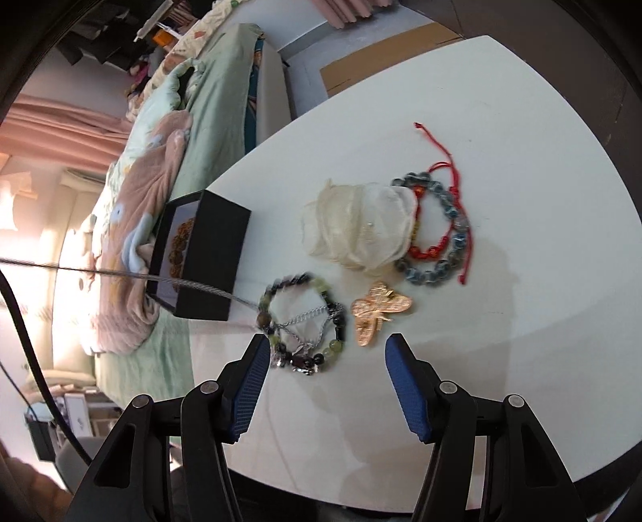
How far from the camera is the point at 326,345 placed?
167 mm

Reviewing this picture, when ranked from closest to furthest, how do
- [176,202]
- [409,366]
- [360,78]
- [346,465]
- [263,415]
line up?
1. [409,366]
2. [346,465]
3. [263,415]
4. [176,202]
5. [360,78]

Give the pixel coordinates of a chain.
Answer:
(193,284)

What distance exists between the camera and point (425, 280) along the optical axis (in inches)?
5.27

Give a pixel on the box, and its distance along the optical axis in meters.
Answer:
(209, 257), 0.207 meters

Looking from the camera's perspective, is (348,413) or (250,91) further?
(250,91)

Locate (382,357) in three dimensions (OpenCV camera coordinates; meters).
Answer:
(0.035, 0.050, 0.144)

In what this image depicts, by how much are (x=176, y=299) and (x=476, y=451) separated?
0.246 meters

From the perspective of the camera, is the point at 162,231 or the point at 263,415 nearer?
the point at 263,415

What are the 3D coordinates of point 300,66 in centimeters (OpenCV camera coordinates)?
(-13.6, -118.7, 102.6)

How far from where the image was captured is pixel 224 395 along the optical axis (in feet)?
0.235

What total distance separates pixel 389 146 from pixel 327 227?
3.23 inches

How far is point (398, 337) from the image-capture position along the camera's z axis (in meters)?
0.108

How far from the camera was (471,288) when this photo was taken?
0.122 m

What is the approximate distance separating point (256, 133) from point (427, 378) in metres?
0.700

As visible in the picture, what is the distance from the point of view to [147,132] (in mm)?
547

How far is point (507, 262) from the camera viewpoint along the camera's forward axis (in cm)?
11.1

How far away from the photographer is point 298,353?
0.585 ft

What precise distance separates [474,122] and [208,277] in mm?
253
